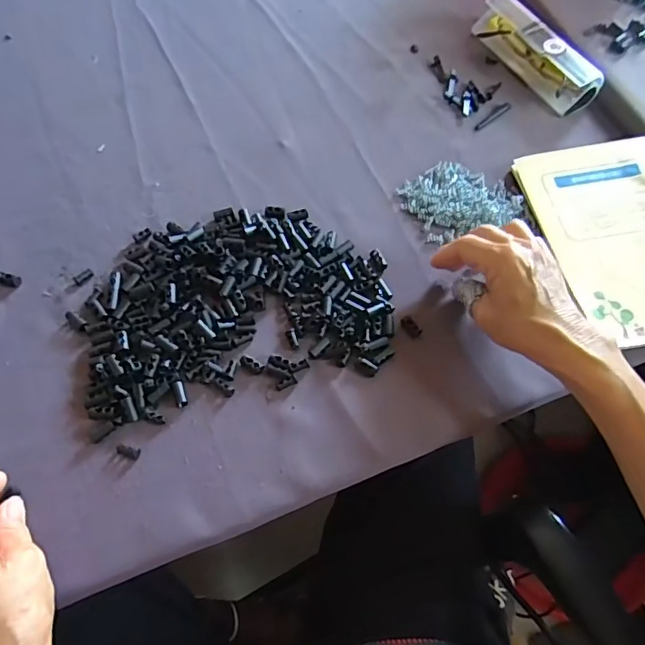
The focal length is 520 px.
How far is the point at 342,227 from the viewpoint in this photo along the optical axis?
1.568ft

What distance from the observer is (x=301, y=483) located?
35.7cm

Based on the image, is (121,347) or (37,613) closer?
(37,613)

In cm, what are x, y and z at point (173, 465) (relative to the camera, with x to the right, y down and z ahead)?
(-10.7, 10.5, 36.3)

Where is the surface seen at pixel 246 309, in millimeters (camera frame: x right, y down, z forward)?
(-61, -7, 427)

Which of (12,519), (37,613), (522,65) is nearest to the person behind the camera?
(37,613)

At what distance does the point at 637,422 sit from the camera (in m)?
0.316

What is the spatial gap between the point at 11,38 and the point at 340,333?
503 millimetres

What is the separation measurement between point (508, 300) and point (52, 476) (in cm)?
34.2

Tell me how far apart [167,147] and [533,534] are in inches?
18.73

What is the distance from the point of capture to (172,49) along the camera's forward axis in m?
0.605

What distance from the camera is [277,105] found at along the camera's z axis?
56.1cm

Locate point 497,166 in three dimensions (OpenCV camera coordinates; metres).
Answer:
(0.171, -0.146, 0.520)

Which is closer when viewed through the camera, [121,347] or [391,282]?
[121,347]

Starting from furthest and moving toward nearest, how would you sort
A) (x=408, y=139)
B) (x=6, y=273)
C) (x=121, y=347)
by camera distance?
(x=408, y=139)
(x=6, y=273)
(x=121, y=347)

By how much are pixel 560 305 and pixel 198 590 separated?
0.694 metres

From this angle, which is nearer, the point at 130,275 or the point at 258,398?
the point at 258,398

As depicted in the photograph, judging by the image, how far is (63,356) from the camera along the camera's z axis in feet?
1.335

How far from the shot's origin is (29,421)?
380mm

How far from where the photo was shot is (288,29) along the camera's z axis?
63.3cm

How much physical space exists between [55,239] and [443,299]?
0.342 meters

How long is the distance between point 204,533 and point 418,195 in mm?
344

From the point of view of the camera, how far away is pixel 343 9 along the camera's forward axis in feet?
2.148
